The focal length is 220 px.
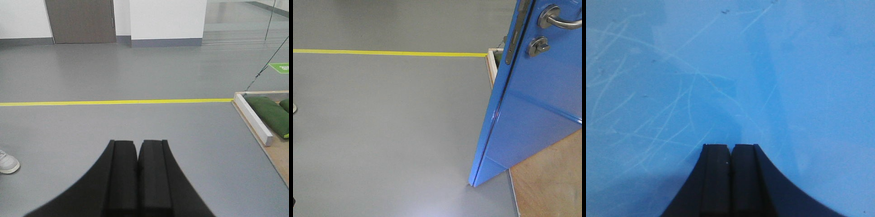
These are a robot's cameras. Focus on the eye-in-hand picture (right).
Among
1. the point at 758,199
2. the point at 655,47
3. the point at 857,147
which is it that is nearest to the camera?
the point at 758,199

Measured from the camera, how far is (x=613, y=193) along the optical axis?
0.12 m

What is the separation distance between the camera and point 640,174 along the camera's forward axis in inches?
4.72

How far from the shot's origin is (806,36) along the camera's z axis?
119 millimetres

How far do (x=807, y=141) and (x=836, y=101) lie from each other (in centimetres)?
2.8

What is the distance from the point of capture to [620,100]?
111mm

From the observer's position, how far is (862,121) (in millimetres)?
134

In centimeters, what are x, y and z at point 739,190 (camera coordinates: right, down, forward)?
(0.3, 3.3, 8.3)

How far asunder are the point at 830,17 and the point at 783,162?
8.4cm

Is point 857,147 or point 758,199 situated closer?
point 758,199

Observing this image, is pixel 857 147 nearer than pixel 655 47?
No

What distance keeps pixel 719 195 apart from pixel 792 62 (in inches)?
3.08

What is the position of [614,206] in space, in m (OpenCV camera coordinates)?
(-0.062, 0.057, 0.121)

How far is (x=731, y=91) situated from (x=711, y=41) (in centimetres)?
2.7

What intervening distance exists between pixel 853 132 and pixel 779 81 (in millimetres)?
57

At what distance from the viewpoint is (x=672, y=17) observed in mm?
108

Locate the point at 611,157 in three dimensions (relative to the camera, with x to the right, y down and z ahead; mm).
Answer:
(-61, 29, 115)

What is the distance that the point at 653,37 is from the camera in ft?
0.35

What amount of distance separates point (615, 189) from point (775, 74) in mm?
105

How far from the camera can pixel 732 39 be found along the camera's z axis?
114 mm

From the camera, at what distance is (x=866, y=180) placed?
141 mm

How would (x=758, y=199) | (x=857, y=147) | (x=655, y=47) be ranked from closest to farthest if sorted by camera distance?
(x=758, y=199)
(x=655, y=47)
(x=857, y=147)

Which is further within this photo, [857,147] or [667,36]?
[857,147]
